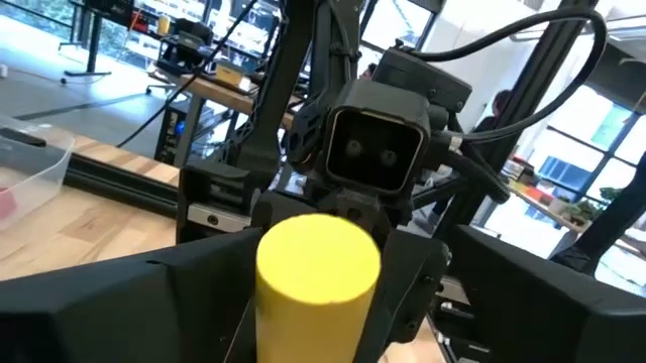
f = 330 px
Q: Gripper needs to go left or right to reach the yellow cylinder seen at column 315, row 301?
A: left
